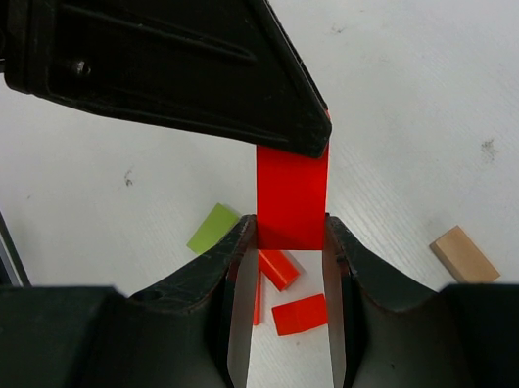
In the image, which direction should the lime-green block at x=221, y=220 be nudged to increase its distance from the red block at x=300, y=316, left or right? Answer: left
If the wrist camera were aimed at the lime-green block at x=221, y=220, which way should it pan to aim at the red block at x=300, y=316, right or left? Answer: right
